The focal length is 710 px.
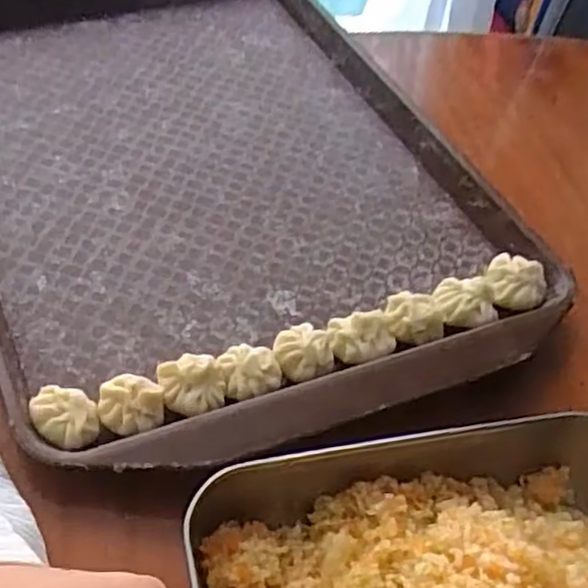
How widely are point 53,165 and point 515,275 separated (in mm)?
272

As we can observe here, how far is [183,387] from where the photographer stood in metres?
0.32

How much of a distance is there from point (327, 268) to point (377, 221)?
0.06 meters

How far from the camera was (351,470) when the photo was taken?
0.939 ft

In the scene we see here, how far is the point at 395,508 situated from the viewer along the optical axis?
278 millimetres

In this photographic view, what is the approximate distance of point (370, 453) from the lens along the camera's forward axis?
11.16 inches

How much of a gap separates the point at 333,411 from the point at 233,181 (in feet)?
0.62

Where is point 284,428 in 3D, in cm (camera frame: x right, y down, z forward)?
(-0.5, 5.8, 29.9)

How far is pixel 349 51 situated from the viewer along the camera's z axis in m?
0.55

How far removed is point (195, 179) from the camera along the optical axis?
43.9cm

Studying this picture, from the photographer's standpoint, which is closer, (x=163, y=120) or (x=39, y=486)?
(x=39, y=486)

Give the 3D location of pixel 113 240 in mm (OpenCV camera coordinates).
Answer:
(-101, -30, 390)

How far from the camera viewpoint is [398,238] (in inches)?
17.08

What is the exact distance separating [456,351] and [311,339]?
2.65 inches

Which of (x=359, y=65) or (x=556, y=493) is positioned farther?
(x=359, y=65)

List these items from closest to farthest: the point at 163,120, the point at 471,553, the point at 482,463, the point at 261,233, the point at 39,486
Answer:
the point at 471,553, the point at 39,486, the point at 482,463, the point at 261,233, the point at 163,120

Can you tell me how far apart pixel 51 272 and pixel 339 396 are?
16.9 cm

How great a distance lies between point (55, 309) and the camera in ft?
1.15

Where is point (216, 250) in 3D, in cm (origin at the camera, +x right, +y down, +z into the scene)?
(-4.5, -2.4, 40.2)

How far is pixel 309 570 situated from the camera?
0.27m

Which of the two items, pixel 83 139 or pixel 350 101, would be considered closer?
pixel 83 139

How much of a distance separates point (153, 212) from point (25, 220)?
0.07m

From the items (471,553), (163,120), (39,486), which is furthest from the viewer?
(163,120)
